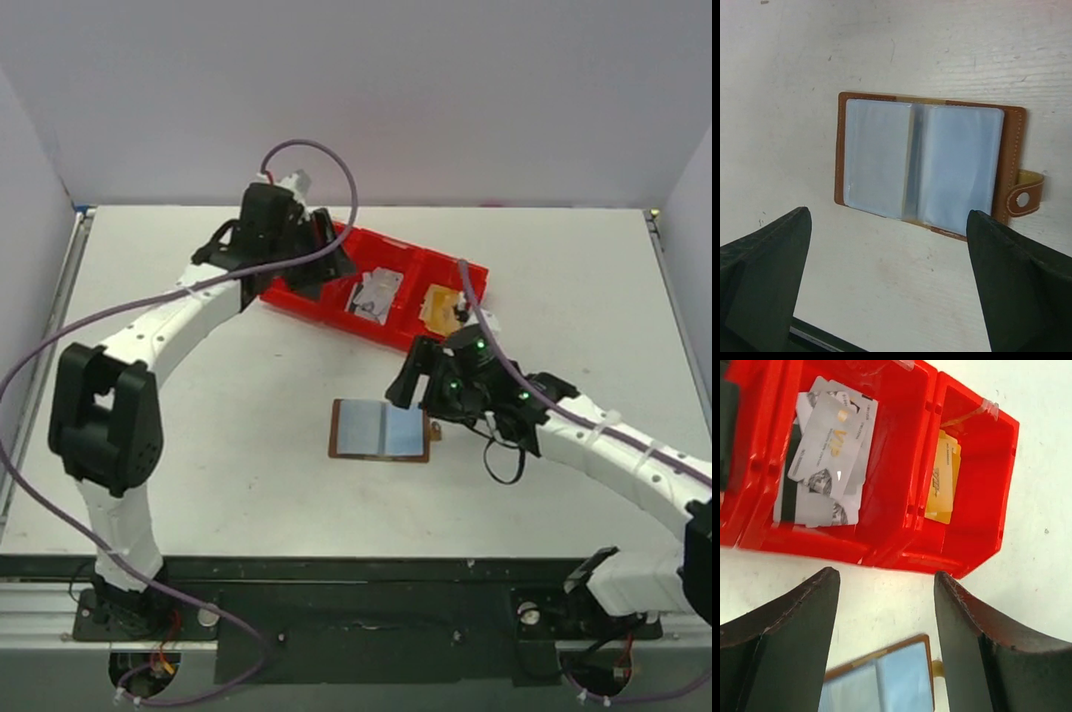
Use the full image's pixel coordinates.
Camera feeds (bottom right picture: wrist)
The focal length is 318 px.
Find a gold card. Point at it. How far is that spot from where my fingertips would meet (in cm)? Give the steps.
Where the fingertips would meet: pixel (884, 576), depth ≈ 14.9 cm
Gold card: pixel (944, 477), depth ≈ 36.7 cm
Ahead = object depth − fingertip depth = 36.7 − 14.9 = 21.8 cm
Right of the fingertips ≈ 6.1 cm
Down from the fingertips ≈ -8.9 cm
Total distance = √(ahead² + right² + down²) = √(21.8² + 6.1² + (-8.9)²) = 24.3 cm
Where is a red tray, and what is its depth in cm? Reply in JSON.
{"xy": [806, 542], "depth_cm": 24.8}
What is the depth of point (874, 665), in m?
0.338
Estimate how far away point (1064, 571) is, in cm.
55.6
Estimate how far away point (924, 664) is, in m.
0.371
